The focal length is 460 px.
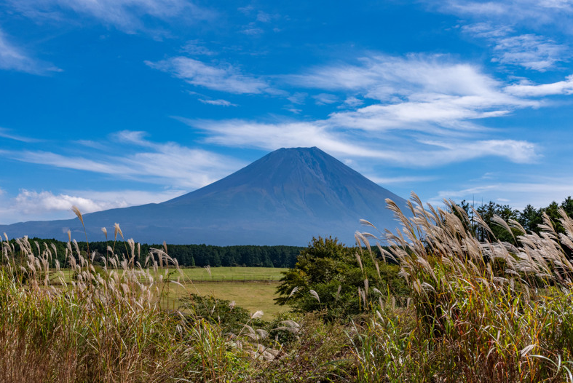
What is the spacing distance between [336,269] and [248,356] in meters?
12.2

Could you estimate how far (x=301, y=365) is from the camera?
13.7 ft

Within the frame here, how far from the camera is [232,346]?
4.47m

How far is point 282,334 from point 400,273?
5910mm

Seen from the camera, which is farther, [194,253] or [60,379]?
[194,253]

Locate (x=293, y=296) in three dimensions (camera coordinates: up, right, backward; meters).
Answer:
(-3.61, 0.24, -15.56)

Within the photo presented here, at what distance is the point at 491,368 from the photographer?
284cm

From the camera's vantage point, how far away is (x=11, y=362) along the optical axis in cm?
449

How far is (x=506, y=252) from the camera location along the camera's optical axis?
138 inches

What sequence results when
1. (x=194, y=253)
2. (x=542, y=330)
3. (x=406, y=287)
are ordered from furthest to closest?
(x=194, y=253) > (x=406, y=287) > (x=542, y=330)

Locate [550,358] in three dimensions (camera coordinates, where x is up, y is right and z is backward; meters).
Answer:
(-1.14, 1.80, -3.02)

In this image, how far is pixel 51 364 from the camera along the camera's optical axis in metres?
4.39

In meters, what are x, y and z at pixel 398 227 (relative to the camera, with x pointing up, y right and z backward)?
(-0.31, 0.96, -3.84)

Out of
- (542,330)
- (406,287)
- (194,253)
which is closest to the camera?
(542,330)

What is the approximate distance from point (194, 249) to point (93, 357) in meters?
54.9

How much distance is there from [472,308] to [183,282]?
3.35m

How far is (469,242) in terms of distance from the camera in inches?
134

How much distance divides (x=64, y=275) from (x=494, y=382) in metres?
5.25

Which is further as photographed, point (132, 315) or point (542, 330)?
point (132, 315)

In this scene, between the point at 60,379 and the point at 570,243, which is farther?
the point at 60,379

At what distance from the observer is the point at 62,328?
182 inches

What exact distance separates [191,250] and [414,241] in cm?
5408

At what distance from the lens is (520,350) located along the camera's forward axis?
2807mm
